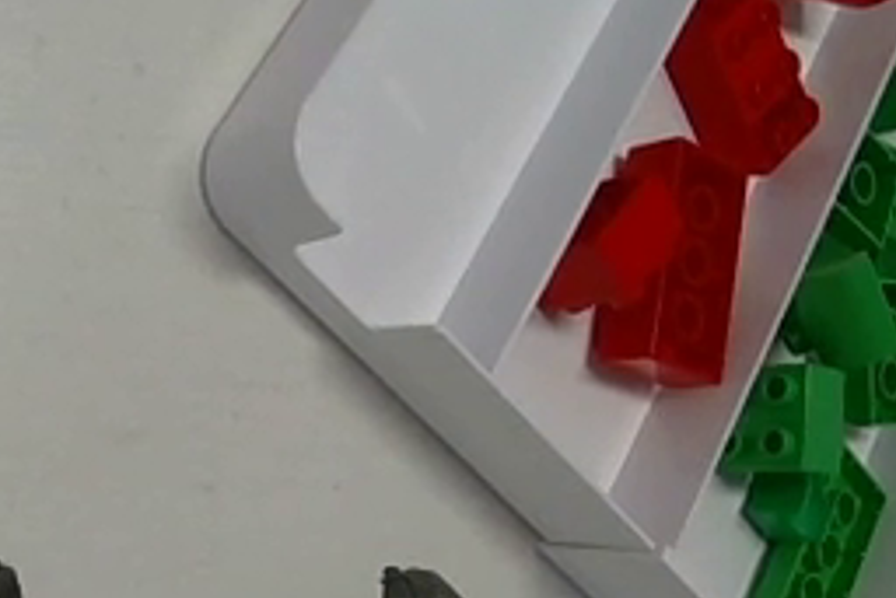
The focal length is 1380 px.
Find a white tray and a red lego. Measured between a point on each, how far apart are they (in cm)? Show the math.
White tray: pixel (407, 159), depth ≈ 35.3 cm
Red lego: pixel (736, 71), depth ≈ 40.0 cm
Offset in the image plane ≈ 10.8 cm
Depth offset = 40.0 - 35.3 = 4.7 cm
Distance = √(offset in the image plane² + depth offset²) = √(10.8² + 4.7²) = 11.8 cm
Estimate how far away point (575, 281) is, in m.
0.362
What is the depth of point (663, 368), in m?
0.379
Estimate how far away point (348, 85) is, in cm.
34.2
